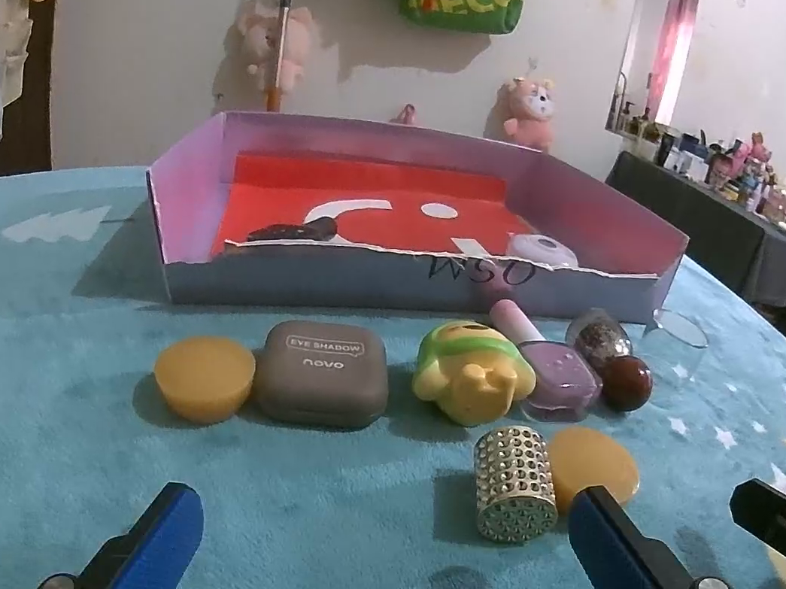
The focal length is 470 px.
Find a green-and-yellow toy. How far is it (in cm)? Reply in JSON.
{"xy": [468, 369], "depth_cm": 15.7}
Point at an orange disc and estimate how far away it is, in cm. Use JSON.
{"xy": [584, 457], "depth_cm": 14.9}
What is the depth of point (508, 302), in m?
0.236
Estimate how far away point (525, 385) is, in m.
0.170
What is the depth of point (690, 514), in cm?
15.1
